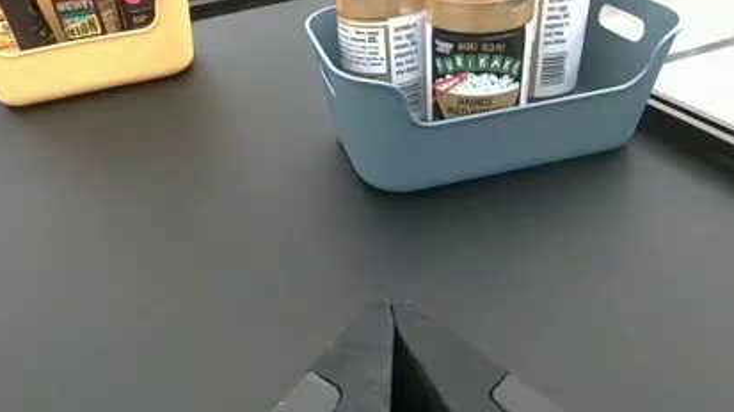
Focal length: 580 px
> The surface at [633, 258] and the surface at [717, 82]: which of them is farther from the lens? Answer in a sentence.
Between the surface at [633, 258] and the surface at [717, 82], the greater distance from the camera belongs to the surface at [717, 82].
> Is it the surface at [662, 272] or the surface at [333, 190] that's farther from the camera? Answer in a sentence.
Depth comparison of the surface at [662, 272] and the surface at [333, 190]: the farther is the surface at [333, 190].
> From this vantage point, how far off is the surface at [240, 50]? Answer in a sentence.
Along the camera's viewing axis, the surface at [240, 50] is 0.573 m out.
> What depth does the camera see the surface at [278, 212] at? Answer in a sentence.
The surface at [278, 212] is at a depth of 0.340 m.
> How far does the camera sit from the surface at [96, 11]? Answer in a sentence.
The depth of the surface at [96, 11] is 0.489 m.
> Tell me how far it is between the surface at [717, 82] and the surface at [633, 258]. Answer in a sentence.
The distance from the surface at [717, 82] to the surface at [633, 258] is 2.500 m.
> Not the pixel distance, the real one: how far is the surface at [333, 190] from the surface at [278, 212]? Answer in a sentence.
The Euclidean distance from the surface at [333, 190] to the surface at [278, 212] measures 0.038 m.
